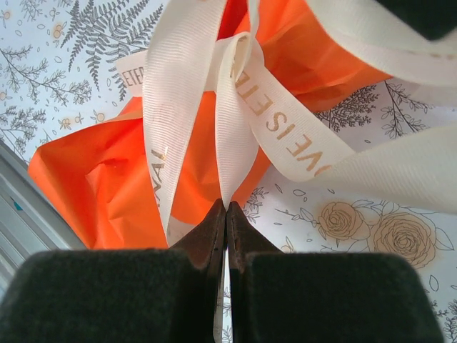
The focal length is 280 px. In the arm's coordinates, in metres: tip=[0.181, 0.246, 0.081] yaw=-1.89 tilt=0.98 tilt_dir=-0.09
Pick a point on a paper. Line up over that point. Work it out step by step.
Paper: at (108, 186)
Where the gripper would land: (257, 201)
Offset right in the image ~ -0.088 m
Offset up in the image ~ 0.011 m
Image right, in the arm's axes = (cos(yaw), sin(yaw)) = (cos(-1.89), sin(-1.89)) = (-0.314, -0.949)
Image up, in the arm's axes = (-sin(yaw), cos(yaw)) = (0.949, -0.314)
Move = offset right * image right + offset up * image up = -0.088 * (-0.314, -0.949) + 0.011 * (0.949, -0.314) = (0.038, 0.080) m
Goal = tip + move = (0.181, 0.246) + (0.038, 0.080) = (0.219, 0.326) m
Length of the move = sqrt(0.038**2 + 0.080**2) = 0.089 m
Lined up before the move (within 0.02 m)? 0.089 >= 0.02, so no
